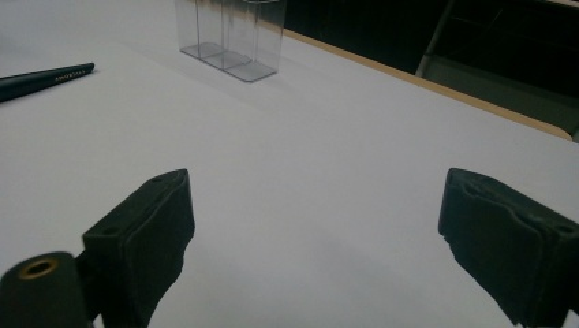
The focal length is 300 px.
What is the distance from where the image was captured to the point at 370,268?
0.592ft

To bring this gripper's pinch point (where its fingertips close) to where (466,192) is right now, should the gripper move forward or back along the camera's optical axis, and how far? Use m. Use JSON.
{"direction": "back", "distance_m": 0.031}

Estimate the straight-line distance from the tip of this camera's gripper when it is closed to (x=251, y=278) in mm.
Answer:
82

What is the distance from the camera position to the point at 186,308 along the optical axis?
0.147 meters

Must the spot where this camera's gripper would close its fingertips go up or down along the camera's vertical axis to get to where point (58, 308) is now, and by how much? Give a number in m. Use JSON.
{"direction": "down", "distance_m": 0.017}

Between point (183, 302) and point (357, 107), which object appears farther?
point (357, 107)

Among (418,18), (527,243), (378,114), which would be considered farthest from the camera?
(418,18)

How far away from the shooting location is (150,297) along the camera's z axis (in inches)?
2.66

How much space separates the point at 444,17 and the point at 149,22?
145.8cm

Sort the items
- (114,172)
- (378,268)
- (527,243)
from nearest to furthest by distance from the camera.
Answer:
(527,243) < (378,268) < (114,172)

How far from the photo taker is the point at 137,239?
62 mm

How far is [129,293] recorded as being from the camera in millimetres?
61

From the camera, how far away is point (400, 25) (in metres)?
1.680

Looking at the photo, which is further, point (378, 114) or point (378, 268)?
point (378, 114)

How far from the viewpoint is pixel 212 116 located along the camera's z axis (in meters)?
0.283

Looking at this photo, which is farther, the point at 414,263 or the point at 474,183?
the point at 414,263

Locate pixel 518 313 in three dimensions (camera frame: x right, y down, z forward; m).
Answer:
(0.051, 0.034, 0.066)

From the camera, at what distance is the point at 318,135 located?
0.932ft

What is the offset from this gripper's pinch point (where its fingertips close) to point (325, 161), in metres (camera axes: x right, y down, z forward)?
(0.023, -0.008, 0.142)

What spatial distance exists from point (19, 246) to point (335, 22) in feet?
5.656

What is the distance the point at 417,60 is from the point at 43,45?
5.622 ft

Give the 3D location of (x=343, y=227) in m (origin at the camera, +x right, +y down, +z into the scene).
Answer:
(0.037, 0.043, 0.202)

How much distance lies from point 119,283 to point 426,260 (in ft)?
0.605

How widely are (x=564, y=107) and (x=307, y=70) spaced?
155.6 centimetres

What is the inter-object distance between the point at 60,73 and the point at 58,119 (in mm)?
72

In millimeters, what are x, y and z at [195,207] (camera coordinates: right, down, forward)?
(-62, 29, 197)

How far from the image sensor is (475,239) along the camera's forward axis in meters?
0.078
